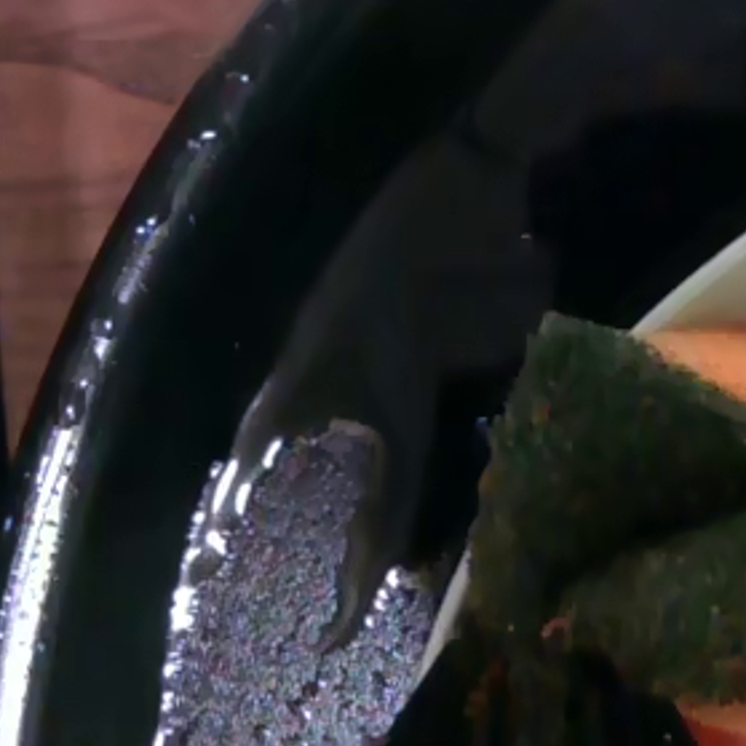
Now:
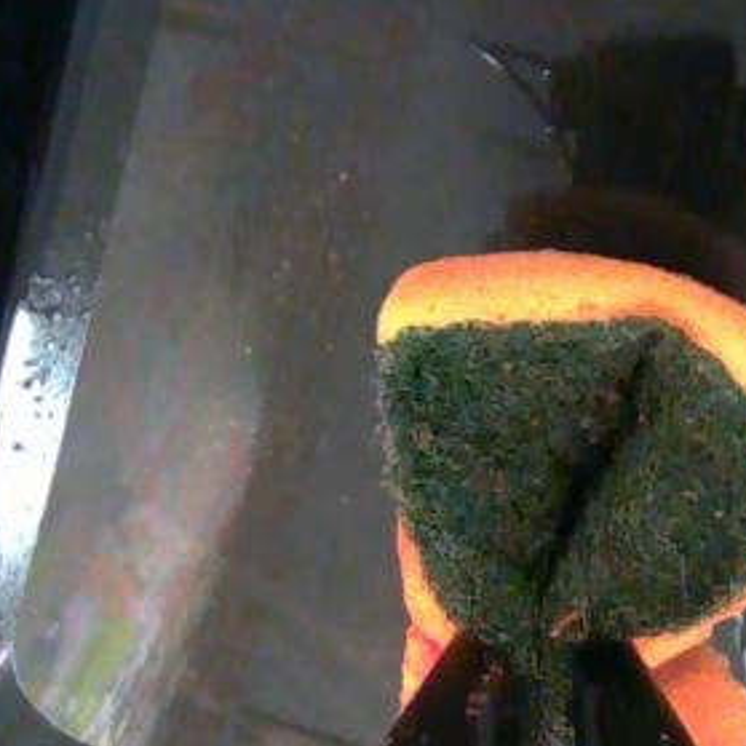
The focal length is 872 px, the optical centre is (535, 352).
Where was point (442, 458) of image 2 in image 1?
moved
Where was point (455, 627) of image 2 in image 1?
on the gripper
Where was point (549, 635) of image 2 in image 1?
moved
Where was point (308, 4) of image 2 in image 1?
out of view
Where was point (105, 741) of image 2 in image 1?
out of view
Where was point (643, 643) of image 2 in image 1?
on the gripper
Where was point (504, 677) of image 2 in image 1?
on the gripper
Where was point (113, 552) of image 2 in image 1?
out of view
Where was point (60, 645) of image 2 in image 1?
out of view
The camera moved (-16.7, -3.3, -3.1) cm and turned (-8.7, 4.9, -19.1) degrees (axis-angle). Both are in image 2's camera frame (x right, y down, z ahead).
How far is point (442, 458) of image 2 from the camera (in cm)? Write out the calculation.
Same point in image 1: it moved, so can't triangulate
Depth by eye ≈ 9.0 cm
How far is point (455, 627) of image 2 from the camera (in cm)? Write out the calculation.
Same point in image 1: it moves with the camera, so can't triangulate
Depth by eye ≈ 8.8 cm
